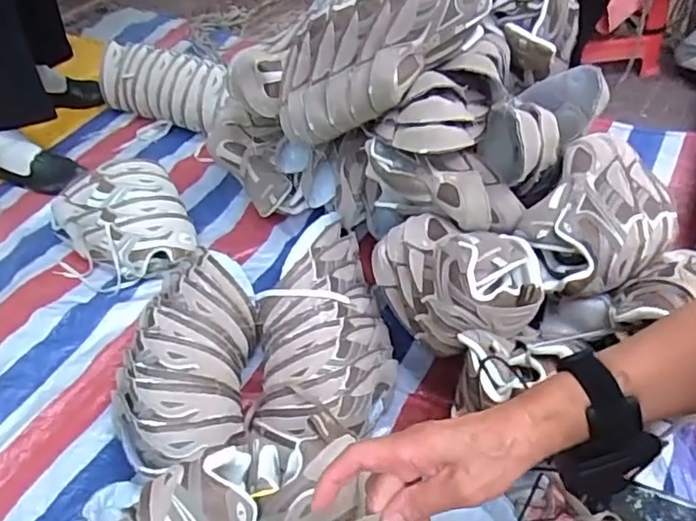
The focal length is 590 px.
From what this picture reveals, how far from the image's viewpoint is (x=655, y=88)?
134.5cm

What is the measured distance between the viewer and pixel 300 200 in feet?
3.628

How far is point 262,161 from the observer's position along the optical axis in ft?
3.464

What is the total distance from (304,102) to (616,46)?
0.892 meters

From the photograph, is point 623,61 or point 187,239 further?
point 623,61

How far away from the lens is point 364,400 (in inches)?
30.36

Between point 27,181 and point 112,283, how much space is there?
360 millimetres

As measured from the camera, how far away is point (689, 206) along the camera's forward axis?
3.616ft

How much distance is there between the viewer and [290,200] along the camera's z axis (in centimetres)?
109.9

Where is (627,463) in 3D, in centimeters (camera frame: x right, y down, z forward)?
(19.6, 14.3, 41.6)

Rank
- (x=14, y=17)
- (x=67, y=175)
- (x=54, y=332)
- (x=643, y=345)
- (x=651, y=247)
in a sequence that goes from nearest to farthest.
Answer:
(x=643, y=345)
(x=651, y=247)
(x=54, y=332)
(x=14, y=17)
(x=67, y=175)

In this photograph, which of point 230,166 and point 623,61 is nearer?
point 230,166

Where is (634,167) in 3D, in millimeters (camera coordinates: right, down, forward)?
(373, -122, 775)

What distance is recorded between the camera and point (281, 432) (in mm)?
738

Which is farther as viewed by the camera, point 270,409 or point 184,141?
point 184,141

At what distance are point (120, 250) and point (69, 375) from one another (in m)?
0.215

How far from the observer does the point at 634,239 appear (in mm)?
693

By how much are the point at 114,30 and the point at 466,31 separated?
121.7 cm

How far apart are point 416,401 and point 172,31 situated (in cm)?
128.0

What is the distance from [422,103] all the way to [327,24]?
16.1cm

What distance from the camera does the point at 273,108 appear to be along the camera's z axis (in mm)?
898

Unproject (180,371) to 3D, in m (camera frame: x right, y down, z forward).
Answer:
(-0.213, 0.142, 0.758)

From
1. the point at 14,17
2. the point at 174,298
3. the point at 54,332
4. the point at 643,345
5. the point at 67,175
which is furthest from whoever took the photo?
the point at 67,175
